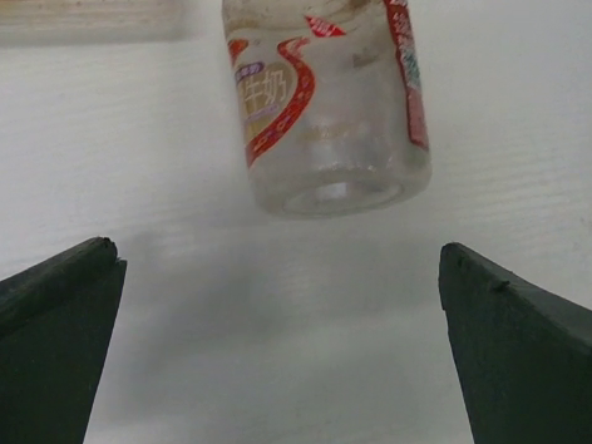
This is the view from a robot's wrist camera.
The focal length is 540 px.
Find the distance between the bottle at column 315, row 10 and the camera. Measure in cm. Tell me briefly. 16.9 centimeters or so.
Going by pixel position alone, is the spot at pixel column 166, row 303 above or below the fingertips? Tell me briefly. The spot at pixel column 166, row 303 appears below the fingertips in the photo.
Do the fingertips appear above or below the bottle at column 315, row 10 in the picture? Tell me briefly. In the picture, the fingertips are below the bottle at column 315, row 10.
